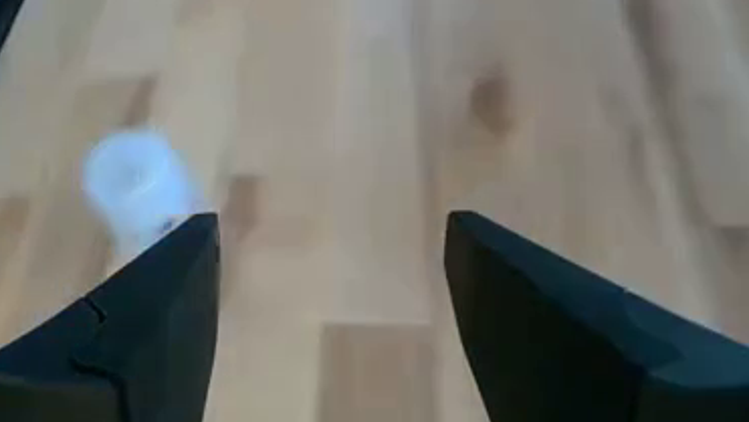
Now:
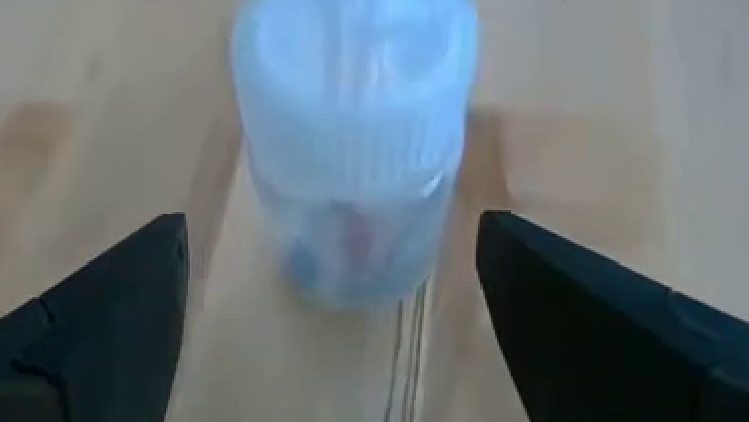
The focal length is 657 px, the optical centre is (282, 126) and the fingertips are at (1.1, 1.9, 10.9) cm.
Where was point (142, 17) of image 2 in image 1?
[70, 139]
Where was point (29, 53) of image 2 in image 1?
[7, 169]
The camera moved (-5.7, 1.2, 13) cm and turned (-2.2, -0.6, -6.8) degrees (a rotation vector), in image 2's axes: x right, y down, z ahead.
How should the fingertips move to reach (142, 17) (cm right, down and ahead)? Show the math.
Match in image 1: (70, 139)
Lens distortion: small
Without the rotation = (70, 139) rotated by (2.2, 0.6, 6.8) degrees = (79, 89)
Parallax in y = 89 - 17 = 72 px
Pixels from centre = 89 - 126 = -37 px
Depth = (focal length · move down - pixels from centre · move ahead) / parallax = (657 · 1.2 - (-37) · 13) / 72 = (788.4 - (-481)) / 72 = 1269.4 / 72 = 17.6 cm
Right of the camera = (x - centre x) · depth / focal length = (142 - 282) · 17.6 / 657 = -3.8 cm
Down from the camera = (y - centre y) · depth / focal length = (17 - 126) · 17.6 / 657 = -2.9 cm
From the fingertips = (right, down, depth) - fingertips = (-3.8, -2.9, 17.6) - (1.1, 1.9, 10.9) = (-4.9, -4.8, 6.7) cm
Would the fingertips close on that exact spot? no
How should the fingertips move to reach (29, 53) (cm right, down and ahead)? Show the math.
Match in image 1: (7, 169)
Lens distortion: small
Without the rotation = (7, 169) rotated by (2.2, 0.6, 6.8) degrees = (14, 111)
Parallax in y = 111 - 53 = 58 px
Pixels from centre = 111 - 126 = -15 px
Depth = (focal length · move down - pixels from centre · move ahead) / parallax = (657 · 1.2 - (-15) · 13) / 58 = (788.4 - (-195)) / 58 = 983.4 / 58 = 17.0 cm
Right of the camera = (x - centre x) · depth / focal length = (29 - 282) · 17.0 / 657 = -6.5 cm
Down from the camera = (y - centre y) · depth / focal length = (53 - 126) · 17.0 / 657 = -1.9 cm
From the fingertips = (right, down, depth) - fingertips = (-6.5, -1.9, 17.0) - (1.1, 1.9, 10.9) = (-7.6, -3.8, 6.1) cm
Would the fingertips close on that exact spot? no
